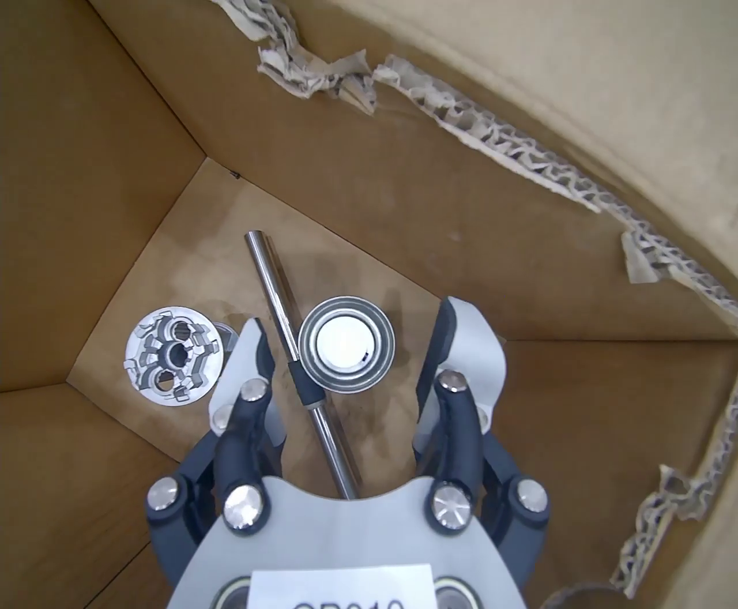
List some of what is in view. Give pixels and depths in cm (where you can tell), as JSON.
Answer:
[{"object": "box", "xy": [403, 191], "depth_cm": 12.4}, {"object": "slotted hub", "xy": [173, 357], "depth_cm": 18.8}, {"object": "steel rod", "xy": [282, 300], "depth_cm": 21.3}, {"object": "round cap", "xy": [346, 345]}]

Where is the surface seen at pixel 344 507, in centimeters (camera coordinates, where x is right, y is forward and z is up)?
(-0.3, 6.4, -4.4)

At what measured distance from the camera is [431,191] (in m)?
0.113

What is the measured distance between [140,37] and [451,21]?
148mm

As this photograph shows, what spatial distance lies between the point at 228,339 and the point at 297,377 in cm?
5.7

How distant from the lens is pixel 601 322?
12.5 centimetres

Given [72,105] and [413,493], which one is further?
[72,105]

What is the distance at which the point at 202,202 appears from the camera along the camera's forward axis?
0.231 meters

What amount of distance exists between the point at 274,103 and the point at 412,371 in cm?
19.2

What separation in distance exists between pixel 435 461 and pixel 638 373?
0.356 ft

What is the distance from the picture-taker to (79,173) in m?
0.152

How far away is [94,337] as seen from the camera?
222 millimetres

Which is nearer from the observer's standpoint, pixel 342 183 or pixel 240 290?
pixel 342 183

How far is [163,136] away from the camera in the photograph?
186 millimetres

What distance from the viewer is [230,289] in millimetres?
225

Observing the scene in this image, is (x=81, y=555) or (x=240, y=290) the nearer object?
(x=81, y=555)

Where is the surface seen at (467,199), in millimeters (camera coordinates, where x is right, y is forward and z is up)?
(43, 104, 43)

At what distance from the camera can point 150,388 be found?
0.609ft
